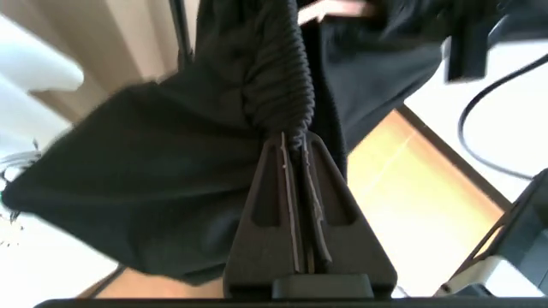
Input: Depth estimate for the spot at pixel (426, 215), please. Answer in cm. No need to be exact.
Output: 140
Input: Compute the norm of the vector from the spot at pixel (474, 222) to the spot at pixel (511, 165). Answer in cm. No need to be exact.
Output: 33
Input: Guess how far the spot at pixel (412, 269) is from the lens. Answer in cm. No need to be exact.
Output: 130
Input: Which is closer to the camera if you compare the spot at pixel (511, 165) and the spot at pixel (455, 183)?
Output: spot at pixel (511, 165)
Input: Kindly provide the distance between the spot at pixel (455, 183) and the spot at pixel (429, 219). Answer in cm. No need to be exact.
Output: 27
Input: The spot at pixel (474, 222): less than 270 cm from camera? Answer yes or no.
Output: yes
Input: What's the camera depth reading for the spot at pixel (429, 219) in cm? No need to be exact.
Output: 140
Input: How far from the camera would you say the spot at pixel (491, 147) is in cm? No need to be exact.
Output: 130
